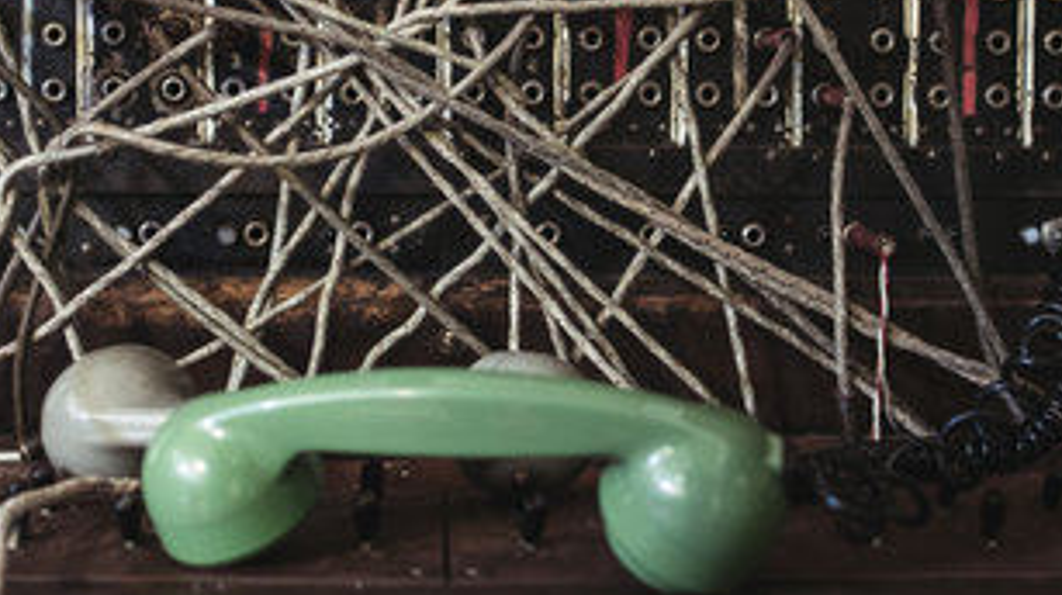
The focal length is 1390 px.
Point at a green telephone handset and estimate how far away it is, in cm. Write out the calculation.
Position in the image: (648, 475)
Edges: (150, 447), (780, 475)
Size in the image = √((780 − 150)² + (475 − 447)²) = 631 px
Physical size ≈ 21.5 cm
Distance = focal length × physical size ÷ size in the image = 1390 × 21.5 ÷ 631 = 47.4 cm
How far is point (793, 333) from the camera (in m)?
0.69
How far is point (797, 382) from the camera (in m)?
0.70
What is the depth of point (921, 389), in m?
0.70
